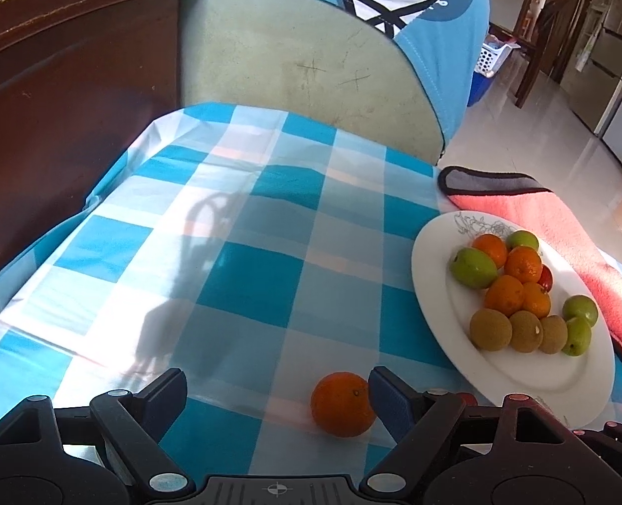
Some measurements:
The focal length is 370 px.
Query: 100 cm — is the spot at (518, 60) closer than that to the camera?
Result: no
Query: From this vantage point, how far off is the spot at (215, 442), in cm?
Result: It's 16.0 cm away.
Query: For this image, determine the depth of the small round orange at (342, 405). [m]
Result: 0.166 m, roughly.
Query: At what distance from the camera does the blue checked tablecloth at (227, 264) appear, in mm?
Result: It's 238 mm away.
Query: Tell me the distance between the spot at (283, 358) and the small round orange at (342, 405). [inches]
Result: I'd say 1.9 in.
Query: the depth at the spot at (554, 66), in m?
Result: Around 3.334 m.
